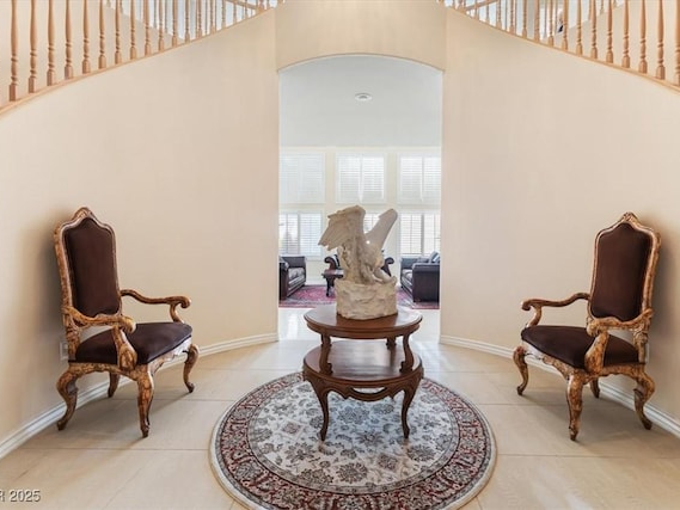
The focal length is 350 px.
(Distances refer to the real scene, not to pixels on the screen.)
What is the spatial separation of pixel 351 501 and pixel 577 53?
3.41 m

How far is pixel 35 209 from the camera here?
2.12 m

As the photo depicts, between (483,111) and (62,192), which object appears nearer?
(62,192)

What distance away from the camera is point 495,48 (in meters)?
3.25

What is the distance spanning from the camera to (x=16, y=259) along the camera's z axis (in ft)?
6.62

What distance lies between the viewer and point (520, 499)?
154cm

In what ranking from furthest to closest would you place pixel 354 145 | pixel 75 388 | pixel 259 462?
pixel 354 145 > pixel 75 388 > pixel 259 462

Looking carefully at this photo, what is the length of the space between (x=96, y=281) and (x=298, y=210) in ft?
21.3

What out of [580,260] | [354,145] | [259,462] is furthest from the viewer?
[354,145]

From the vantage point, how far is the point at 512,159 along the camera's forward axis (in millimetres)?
3152

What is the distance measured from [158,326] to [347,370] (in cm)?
136

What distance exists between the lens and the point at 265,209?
3.70 m

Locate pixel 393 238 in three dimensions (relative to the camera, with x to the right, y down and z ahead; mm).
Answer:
(1321, -409, 8386)

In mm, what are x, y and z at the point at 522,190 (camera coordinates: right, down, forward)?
(1663, -587, 3082)

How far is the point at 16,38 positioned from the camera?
2057 millimetres

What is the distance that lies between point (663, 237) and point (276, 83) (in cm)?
358

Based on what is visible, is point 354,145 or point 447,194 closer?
point 447,194

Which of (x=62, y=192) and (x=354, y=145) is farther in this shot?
(x=354, y=145)

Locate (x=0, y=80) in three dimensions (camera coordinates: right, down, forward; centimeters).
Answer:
(-197, -102, 211)

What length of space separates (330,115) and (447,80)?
238cm

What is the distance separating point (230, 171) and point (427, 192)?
19.5 ft

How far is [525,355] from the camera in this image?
8.10ft

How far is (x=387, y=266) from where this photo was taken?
7.58 m
